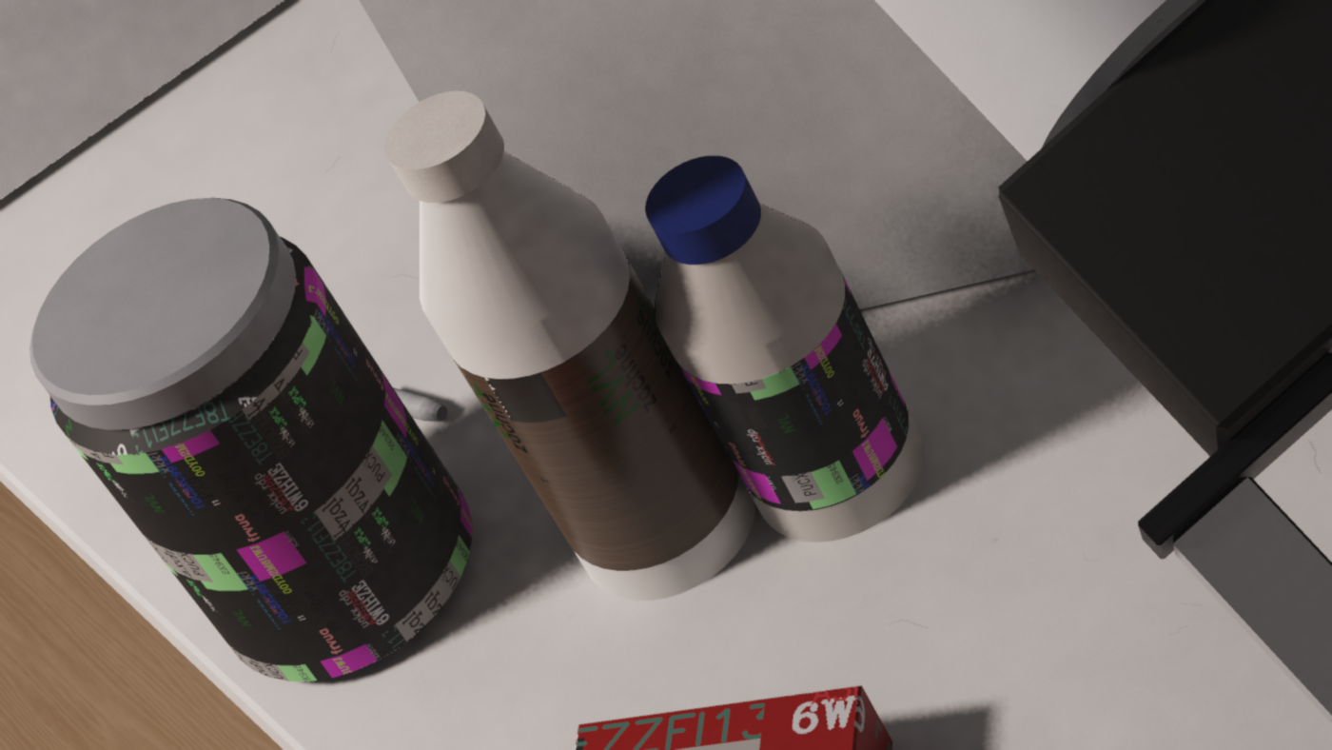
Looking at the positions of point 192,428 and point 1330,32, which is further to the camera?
point 192,428

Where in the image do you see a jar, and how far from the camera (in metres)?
[251,438], 0.876 metres

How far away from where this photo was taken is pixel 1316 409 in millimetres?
548

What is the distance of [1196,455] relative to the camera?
0.882m

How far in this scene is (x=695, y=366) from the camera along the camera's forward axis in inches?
34.17

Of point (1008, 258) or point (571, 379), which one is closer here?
point (571, 379)

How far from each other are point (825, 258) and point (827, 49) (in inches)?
2.69

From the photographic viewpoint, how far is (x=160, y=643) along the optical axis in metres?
1.923

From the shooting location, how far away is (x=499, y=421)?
880 mm

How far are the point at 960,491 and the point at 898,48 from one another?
133 millimetres

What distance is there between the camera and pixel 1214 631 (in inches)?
32.95

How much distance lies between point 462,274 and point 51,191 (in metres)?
0.401

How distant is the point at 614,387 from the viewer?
865mm

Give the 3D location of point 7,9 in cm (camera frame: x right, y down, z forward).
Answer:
(-25.0, -13.9, 115.4)

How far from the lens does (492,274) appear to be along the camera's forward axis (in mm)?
836

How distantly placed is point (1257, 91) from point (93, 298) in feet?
1.478

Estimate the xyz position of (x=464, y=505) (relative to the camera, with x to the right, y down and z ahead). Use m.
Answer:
(-0.064, 0.042, 0.968)

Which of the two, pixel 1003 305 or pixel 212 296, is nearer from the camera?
pixel 212 296
